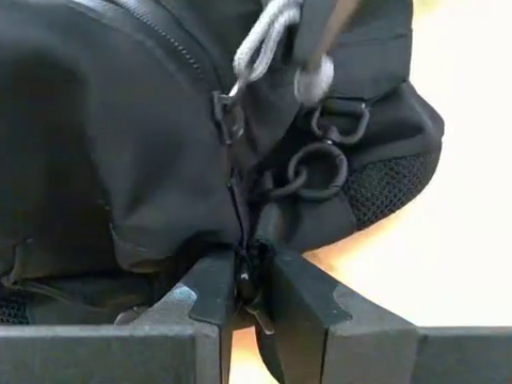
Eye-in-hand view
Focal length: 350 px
gripper tip distance to the black bag at <65, 171> (inches): 2.4
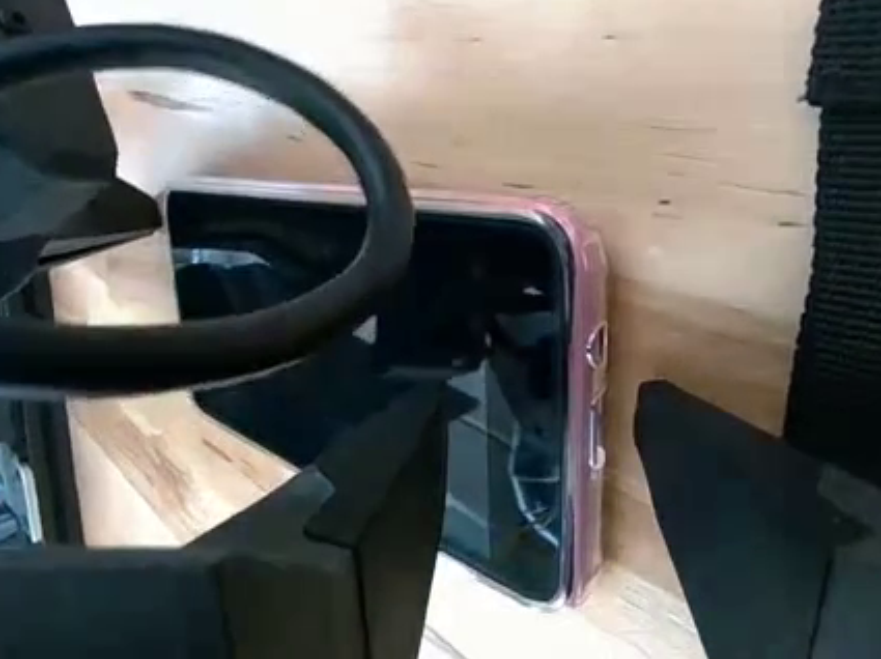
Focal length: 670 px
gripper tip distance to the phone (inches): 0.8
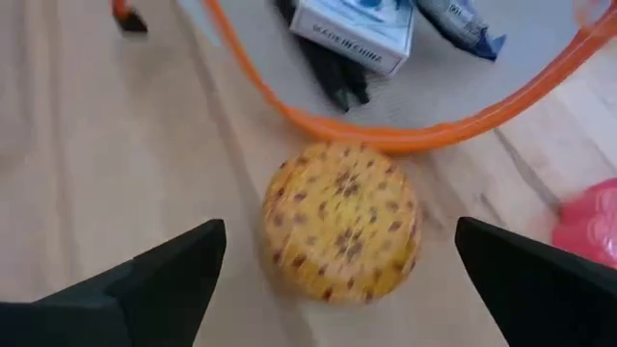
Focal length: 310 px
gripper tip distance to the blue packet (inches): 6.0
